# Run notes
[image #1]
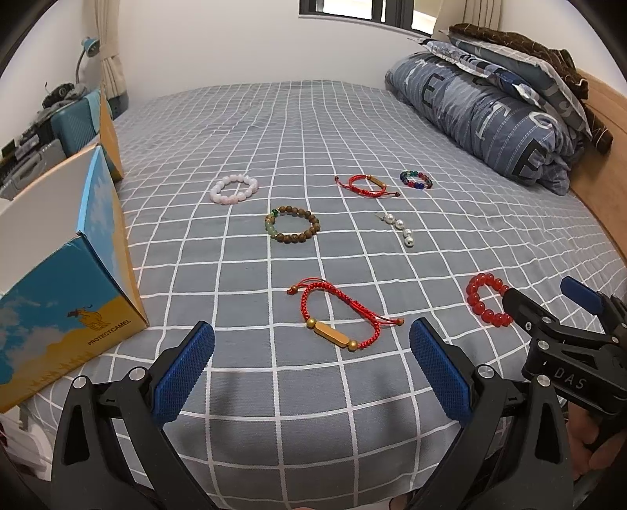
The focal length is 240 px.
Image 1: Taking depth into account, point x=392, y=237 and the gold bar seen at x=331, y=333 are 149 millimeters apart.
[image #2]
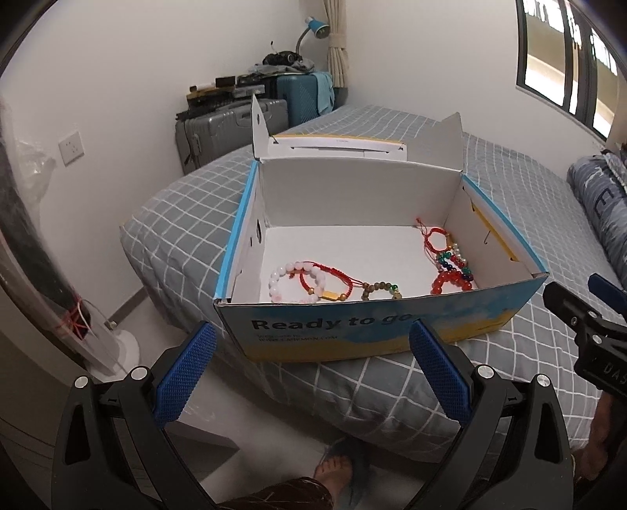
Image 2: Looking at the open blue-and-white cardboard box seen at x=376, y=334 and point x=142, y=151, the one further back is point x=142, y=151.
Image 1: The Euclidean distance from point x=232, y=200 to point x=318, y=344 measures 218 millimeters.
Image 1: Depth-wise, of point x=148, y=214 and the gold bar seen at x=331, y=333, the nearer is the gold bar seen at x=331, y=333.
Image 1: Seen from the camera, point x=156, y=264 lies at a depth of 226 millimeters.
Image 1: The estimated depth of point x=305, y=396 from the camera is 146 millimeters.
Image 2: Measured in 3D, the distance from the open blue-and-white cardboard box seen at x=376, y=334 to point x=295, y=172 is 241 millimeters.
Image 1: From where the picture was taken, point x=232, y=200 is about 300 millimeters away.
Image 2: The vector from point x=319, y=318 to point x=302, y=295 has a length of 131 millimeters.
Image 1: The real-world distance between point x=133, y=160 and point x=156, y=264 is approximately 448 millimeters.
